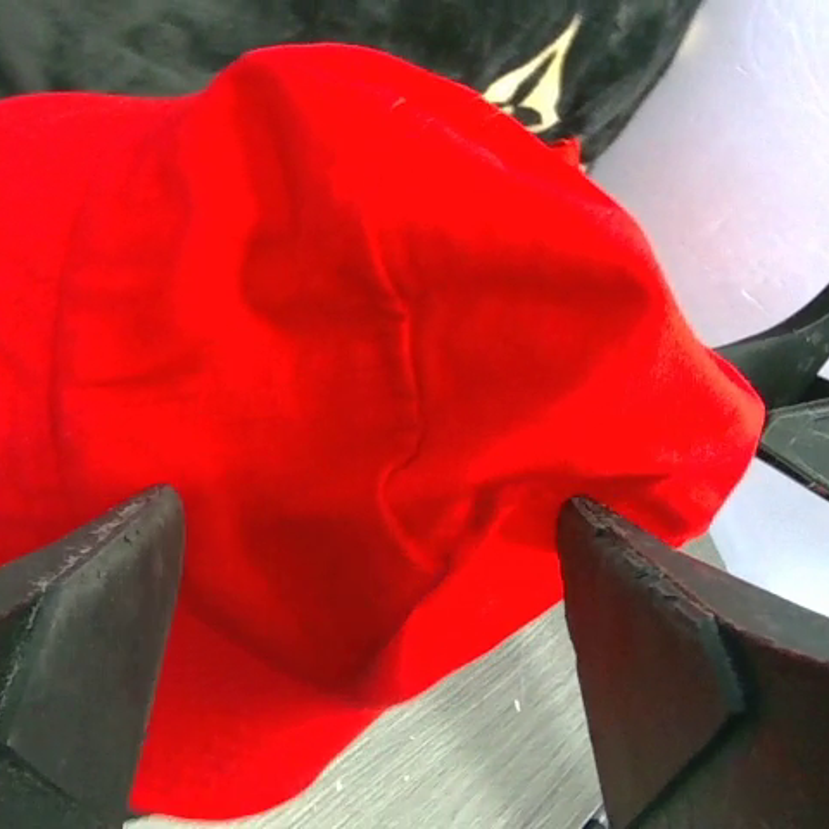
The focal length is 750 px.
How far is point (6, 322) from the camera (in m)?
0.166
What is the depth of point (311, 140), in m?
0.139
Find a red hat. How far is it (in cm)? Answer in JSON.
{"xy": [278, 294], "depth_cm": 14.8}
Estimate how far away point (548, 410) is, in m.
0.129
